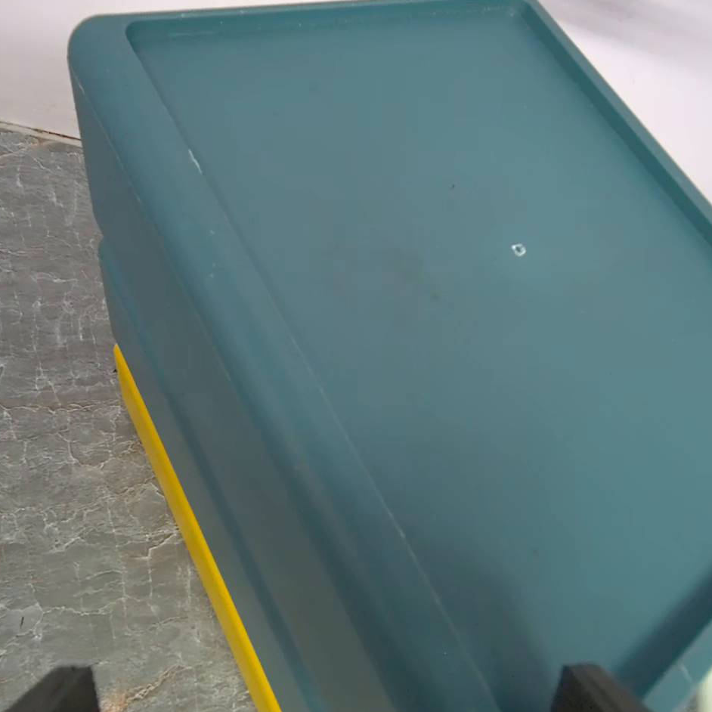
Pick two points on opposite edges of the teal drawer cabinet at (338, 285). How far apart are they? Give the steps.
True span ≈ 20.5 cm
Opposite edges: (105, 15), (691, 694)
Span in the image = sqrt((691 - 105)^2 + (694 - 15)^2) = 897 px
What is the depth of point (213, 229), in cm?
11.4
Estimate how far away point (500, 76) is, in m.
0.18
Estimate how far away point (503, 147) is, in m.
0.17
